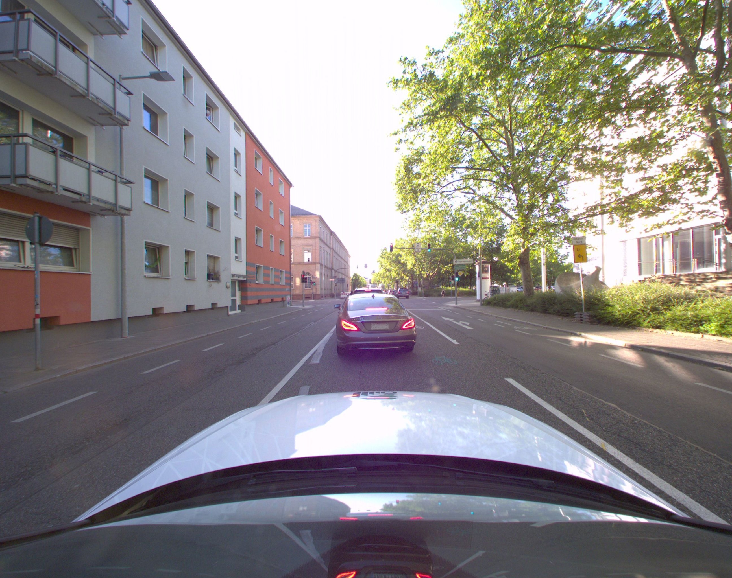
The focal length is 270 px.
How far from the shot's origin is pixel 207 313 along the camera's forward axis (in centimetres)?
1421

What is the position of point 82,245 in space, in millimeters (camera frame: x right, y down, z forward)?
(-8705, -1243, 8261)

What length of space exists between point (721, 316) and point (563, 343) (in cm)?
372

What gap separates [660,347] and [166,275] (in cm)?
1642

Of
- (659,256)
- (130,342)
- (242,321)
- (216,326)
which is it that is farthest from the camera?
(659,256)

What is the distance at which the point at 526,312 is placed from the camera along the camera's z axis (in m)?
15.7

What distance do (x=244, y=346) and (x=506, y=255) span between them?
16199 millimetres

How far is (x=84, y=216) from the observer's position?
8.07 m

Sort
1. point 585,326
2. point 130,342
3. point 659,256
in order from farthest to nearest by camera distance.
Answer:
point 659,256 → point 585,326 → point 130,342

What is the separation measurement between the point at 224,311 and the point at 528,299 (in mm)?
17622

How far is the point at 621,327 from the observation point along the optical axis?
30.9ft

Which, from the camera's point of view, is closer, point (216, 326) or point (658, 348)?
point (658, 348)

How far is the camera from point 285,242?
26.5 m

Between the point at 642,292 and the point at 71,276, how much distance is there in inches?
701

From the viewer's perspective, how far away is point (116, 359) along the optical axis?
6.63m

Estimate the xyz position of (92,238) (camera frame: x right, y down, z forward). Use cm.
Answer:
(-846, -145, 831)

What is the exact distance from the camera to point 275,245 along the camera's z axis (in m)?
23.8

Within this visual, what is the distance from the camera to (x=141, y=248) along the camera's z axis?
1000cm

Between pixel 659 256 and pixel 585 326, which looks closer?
pixel 585 326

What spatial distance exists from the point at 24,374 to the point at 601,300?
1677cm

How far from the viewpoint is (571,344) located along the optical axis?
745 cm

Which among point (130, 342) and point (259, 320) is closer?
point (130, 342)

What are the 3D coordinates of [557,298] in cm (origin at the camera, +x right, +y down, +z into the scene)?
(890, 54, 1307)
